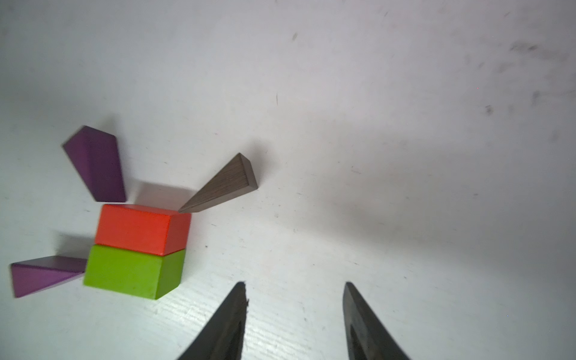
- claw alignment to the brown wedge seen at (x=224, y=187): left by 0.05 meters, then up by 0.01 meters
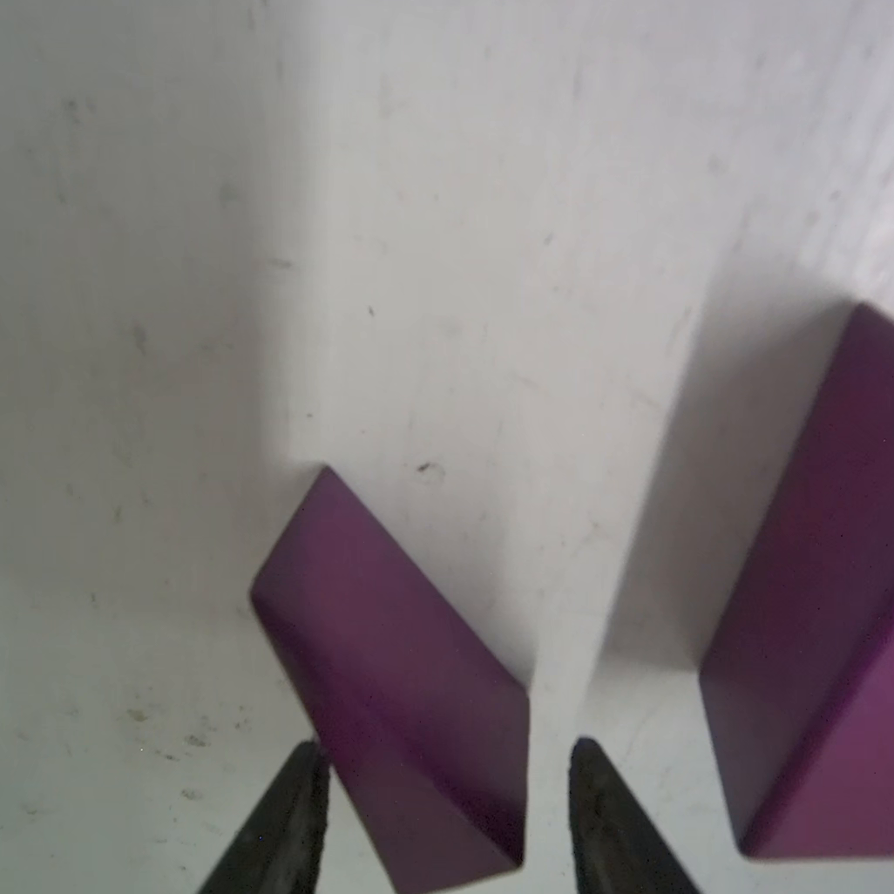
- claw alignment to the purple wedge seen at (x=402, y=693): left by 0.01 meters, then up by 0.02 meters
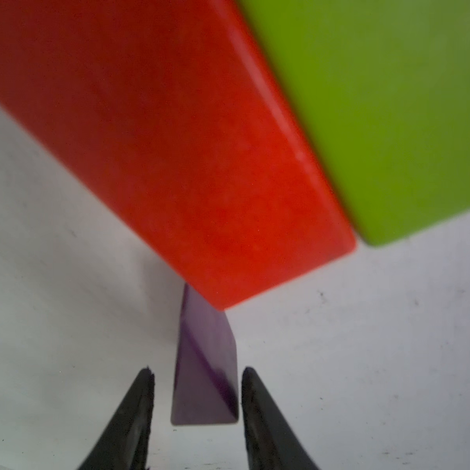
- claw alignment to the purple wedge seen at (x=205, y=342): right by 0.00 meters, then up by 0.02 meters
